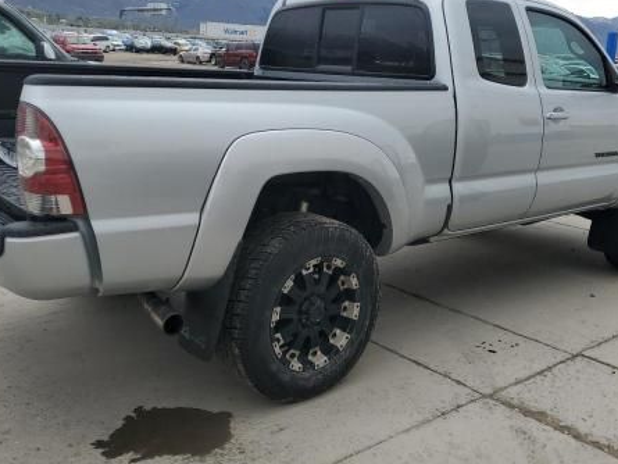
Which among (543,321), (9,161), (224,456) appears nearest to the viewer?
(224,456)

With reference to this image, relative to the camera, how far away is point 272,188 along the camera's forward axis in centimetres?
328

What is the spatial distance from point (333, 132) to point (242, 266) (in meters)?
0.70

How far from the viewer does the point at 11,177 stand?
3.30 metres

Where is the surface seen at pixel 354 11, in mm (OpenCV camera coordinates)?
(268, -1286, 4249)

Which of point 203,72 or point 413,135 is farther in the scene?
point 203,72

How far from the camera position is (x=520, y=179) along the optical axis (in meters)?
4.19

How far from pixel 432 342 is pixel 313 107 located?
1.66 metres

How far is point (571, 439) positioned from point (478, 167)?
1.46 metres

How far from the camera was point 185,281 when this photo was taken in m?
2.84

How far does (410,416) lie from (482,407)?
0.35 meters

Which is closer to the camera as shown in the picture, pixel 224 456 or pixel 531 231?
pixel 224 456

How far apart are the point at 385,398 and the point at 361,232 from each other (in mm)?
825

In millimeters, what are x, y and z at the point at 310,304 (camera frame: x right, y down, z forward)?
(6, 318, 3214)

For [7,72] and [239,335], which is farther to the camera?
[7,72]

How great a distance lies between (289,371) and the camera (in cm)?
319

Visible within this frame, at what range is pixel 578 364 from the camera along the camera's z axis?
3.88 meters

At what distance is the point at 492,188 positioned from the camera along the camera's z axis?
13.2ft

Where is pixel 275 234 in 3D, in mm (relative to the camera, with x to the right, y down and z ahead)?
(-140, 8, 3074)

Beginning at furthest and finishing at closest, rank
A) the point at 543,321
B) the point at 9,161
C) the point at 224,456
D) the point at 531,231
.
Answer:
the point at 531,231, the point at 543,321, the point at 9,161, the point at 224,456

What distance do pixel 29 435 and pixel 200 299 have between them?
892mm

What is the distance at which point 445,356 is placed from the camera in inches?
155

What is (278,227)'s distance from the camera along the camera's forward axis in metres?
3.12
